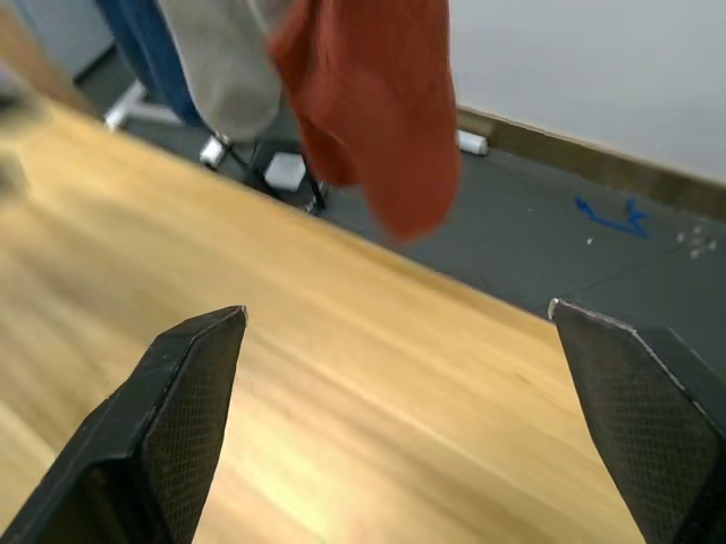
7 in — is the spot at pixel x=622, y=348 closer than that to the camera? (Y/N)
Y
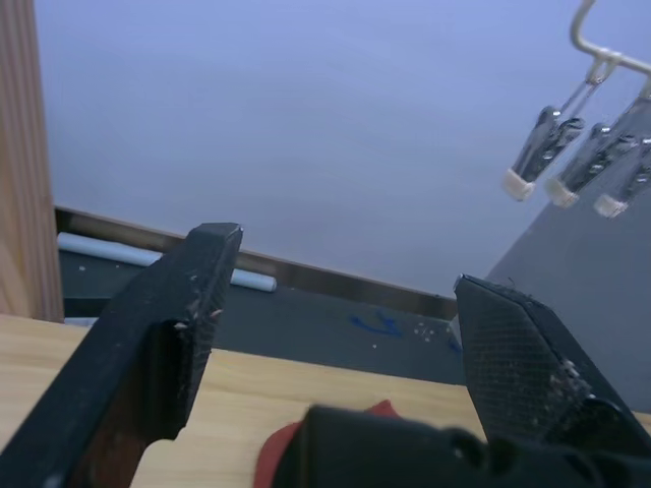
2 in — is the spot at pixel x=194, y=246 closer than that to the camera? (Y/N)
N
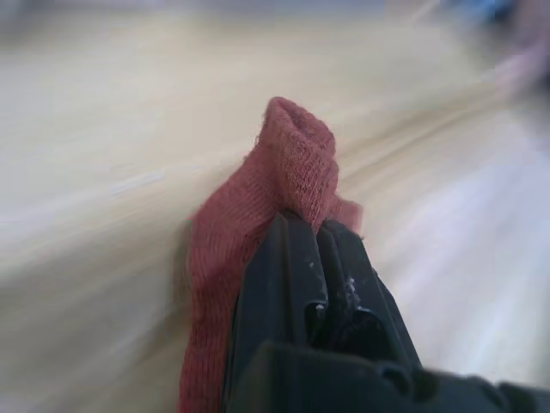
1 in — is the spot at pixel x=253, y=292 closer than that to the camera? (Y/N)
N
